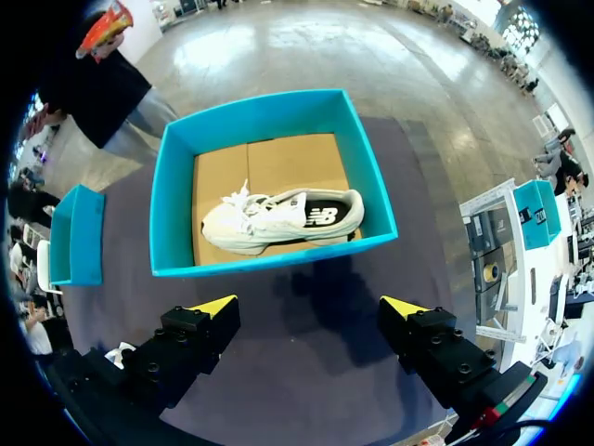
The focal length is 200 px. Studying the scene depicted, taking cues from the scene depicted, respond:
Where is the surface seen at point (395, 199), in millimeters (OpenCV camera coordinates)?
(196, -67, 413)

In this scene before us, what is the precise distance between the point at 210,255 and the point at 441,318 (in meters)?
0.397

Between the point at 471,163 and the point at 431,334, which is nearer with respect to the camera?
the point at 431,334

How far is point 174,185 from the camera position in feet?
1.035

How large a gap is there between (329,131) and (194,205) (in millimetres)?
360

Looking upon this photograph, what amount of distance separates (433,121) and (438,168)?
5.502ft

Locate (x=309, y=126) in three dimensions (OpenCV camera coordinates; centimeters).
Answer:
(-0.1, -23.1, 40.3)

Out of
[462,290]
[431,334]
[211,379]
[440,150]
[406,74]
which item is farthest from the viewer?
[406,74]

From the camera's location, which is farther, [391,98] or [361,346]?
[391,98]

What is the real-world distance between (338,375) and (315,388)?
6.0cm

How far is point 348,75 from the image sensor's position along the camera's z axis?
155.9 cm

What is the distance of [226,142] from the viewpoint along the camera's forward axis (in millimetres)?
397

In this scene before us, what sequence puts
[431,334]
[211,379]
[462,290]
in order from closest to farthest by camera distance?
1. [431,334]
2. [211,379]
3. [462,290]

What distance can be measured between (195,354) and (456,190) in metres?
1.870

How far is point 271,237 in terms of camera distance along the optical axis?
0.296 meters

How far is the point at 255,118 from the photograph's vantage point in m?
0.345

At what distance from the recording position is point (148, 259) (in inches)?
13.99

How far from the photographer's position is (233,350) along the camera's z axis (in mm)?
328

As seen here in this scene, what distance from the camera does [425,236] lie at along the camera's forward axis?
15.70 inches

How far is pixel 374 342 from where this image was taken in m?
0.345

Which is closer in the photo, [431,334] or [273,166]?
[431,334]

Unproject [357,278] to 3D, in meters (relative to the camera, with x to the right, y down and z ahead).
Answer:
(0.095, 0.099, 0.373)

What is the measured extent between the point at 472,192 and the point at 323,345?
6.214 feet
